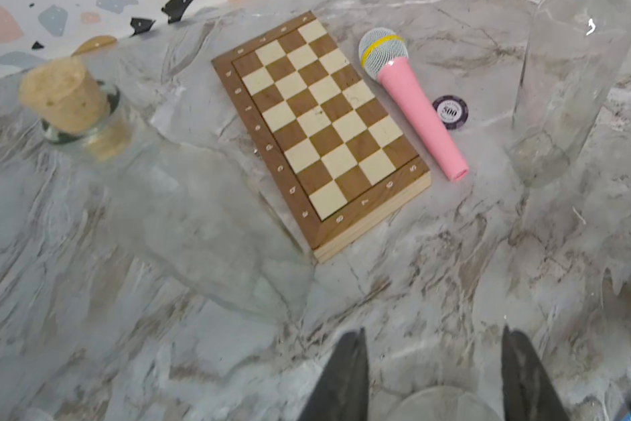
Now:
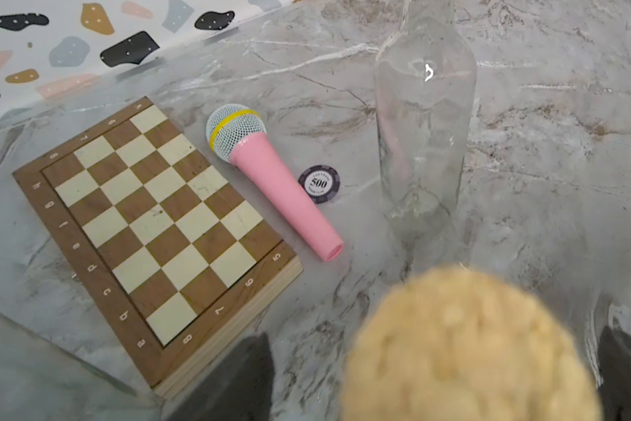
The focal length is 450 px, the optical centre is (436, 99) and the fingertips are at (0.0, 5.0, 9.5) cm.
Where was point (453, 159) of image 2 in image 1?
[580, 111]
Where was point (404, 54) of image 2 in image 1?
[568, 7]
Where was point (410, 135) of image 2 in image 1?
[549, 83]
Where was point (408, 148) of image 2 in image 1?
[544, 95]
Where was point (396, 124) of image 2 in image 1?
[539, 71]
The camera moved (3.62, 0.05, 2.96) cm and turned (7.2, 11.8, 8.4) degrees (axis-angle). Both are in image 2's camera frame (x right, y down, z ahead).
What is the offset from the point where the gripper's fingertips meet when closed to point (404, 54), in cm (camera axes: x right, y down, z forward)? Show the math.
Match in image 1: (568, 7)
Lens distortion: small
Corrected for the turn = (568, 7) rotated by (-7.2, -11.8, -8.4) degrees = (461, 56)
Disparity in x = 461 - 404 = 57 px
Pixels from centre = 461 - 436 = 25 px
Depth = (focal length * move right - pixels from centre * move ahead) / disparity = (450 * 3.62 - 25 * 2.96) / 57 = (1629 - 74) / 57 = 1555 / 57 = 27.3 cm
Right of the camera = (x - centre x) * depth / focal length = (404 - 436) * 27.3 / 450 = -1.9 cm
Down from the camera = (y - centre y) * depth / focal length = (54 - 99) * 27.3 / 450 = -2.7 cm
From the fingertips = (right, down, depth) - fingertips = (-1.9, -2.7, 27.3) - (0.0, 5.0, 9.5) = (-1.9, -7.7, 17.8) cm
Between the fingers? no
